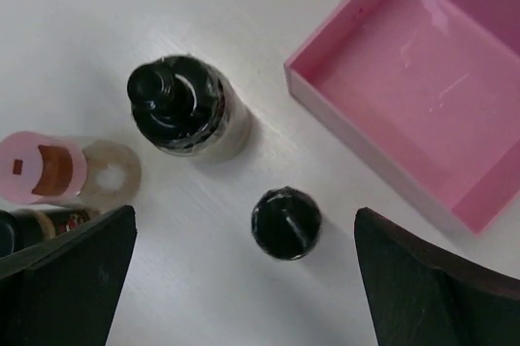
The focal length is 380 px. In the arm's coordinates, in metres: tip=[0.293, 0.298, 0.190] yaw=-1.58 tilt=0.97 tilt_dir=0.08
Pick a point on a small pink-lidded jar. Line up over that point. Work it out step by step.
Small pink-lidded jar: at (37, 169)
Spot straight below the gripper: (263, 211)
Gap right in the image ≈ -0.140 m
Gap up in the image ≈ 0.025 m
Image right, in the arm's axes = (cos(yaw), sin(yaw)) = (cos(-1.58), sin(-1.58)) = (-0.009, -1.000)
Image up, in the arm's axes = (-sin(yaw), cos(yaw)) = (1.000, -0.009)
Move = gap right × image right + gap up × image up = -0.140 × (-0.009, -1.000) + 0.025 × (1.000, -0.009) = (0.026, 0.140) m
Goal = tip + move = (0.293, 0.298) + (0.026, 0.140) = (0.319, 0.438) m
Length of the move = √(0.026² + 0.140²) = 0.142 m
Lined up to begin with (within 0.02 m)? 0.142 ≥ 0.02, so no
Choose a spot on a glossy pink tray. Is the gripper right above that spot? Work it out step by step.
Glossy pink tray: at (431, 70)
Spot straight below the gripper: (263, 211)
Gap right in the image ≈ 0.127 m
Gap up in the image ≈ 0.114 m
Image right, in the arm's axes = (cos(yaw), sin(yaw)) = (cos(-1.58), sin(-1.58)) = (-0.009, -1.000)
Image up, in the arm's axes = (-sin(yaw), cos(yaw)) = (1.000, -0.009)
Move = gap right × image right + gap up × image up = 0.127 × (-0.009, -1.000) + 0.114 × (1.000, -0.009) = (0.113, -0.128) m
Goal = tip + move = (0.293, 0.298) + (0.113, -0.128) = (0.406, 0.170) m
Length of the move = √(0.113² + (-0.128)²) = 0.171 m
Lined up (within 0.02 m)? 0.171 ≥ 0.02, so no
